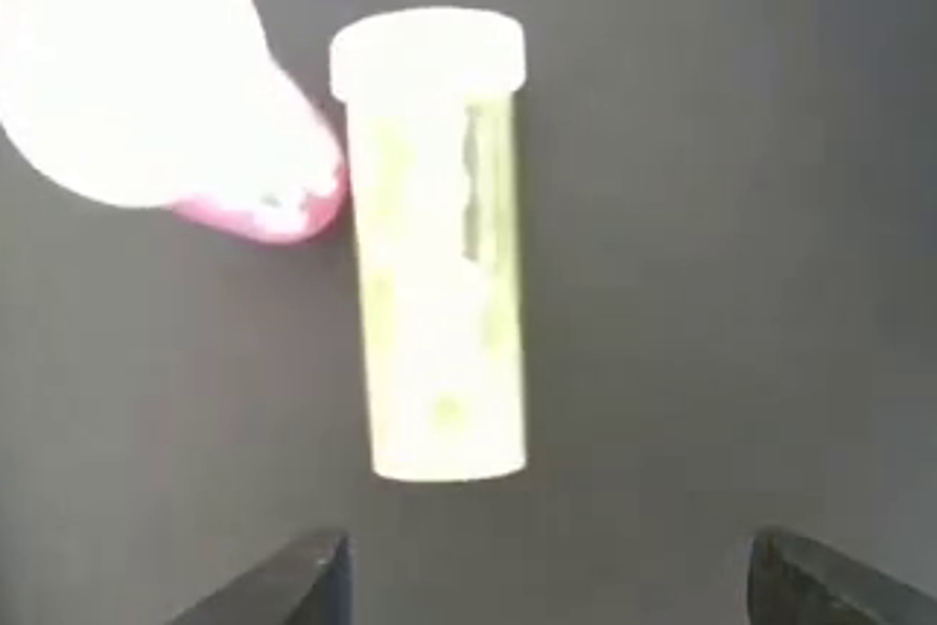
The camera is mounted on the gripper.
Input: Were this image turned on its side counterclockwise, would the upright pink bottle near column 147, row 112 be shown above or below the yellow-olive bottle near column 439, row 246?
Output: Below.
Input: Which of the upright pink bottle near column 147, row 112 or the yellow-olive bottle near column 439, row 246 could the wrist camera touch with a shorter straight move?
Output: The upright pink bottle.
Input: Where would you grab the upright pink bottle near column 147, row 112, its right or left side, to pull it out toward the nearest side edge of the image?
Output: Left.
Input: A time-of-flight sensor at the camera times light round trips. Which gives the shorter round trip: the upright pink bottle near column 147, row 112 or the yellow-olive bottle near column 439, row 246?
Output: The upright pink bottle.
